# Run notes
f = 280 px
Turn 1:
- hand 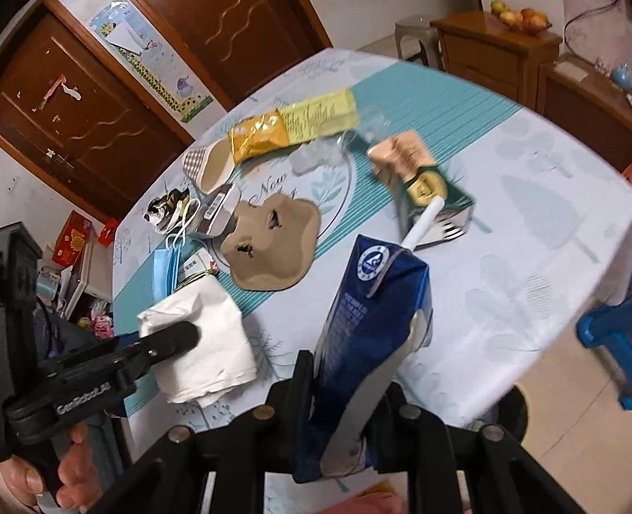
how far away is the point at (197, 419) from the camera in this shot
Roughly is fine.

23 cm

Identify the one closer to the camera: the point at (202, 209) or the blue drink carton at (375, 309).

the blue drink carton at (375, 309)

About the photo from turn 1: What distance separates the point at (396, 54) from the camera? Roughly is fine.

166 cm

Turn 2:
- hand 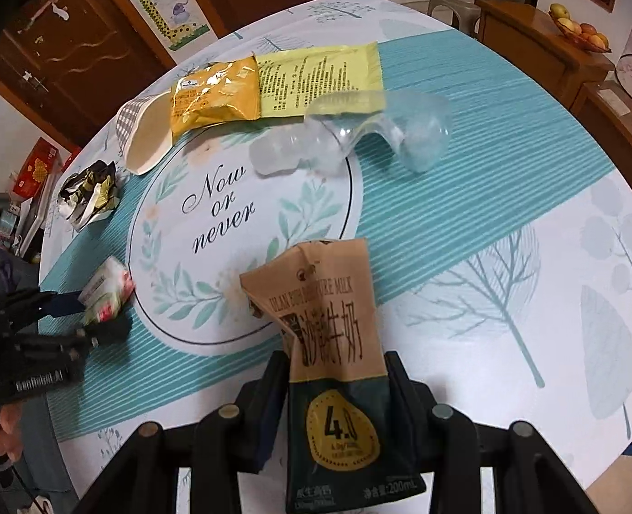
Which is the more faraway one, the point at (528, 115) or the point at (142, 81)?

the point at (142, 81)

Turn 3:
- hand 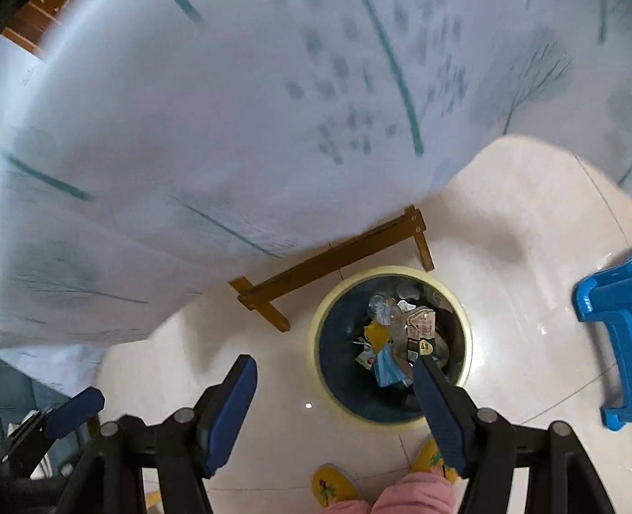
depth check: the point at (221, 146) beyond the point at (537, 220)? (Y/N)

N

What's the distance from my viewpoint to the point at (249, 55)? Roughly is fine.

7 cm

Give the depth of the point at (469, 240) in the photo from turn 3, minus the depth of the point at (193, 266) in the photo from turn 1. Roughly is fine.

26 cm

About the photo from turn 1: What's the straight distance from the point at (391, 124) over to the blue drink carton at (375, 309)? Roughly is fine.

29 cm

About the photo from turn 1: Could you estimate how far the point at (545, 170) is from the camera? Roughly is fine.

19 cm

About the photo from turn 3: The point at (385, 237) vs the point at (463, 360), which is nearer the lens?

the point at (463, 360)

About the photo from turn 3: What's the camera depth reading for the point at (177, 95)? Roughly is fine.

7 cm

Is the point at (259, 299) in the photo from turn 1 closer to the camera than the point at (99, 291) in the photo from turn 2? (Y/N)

N

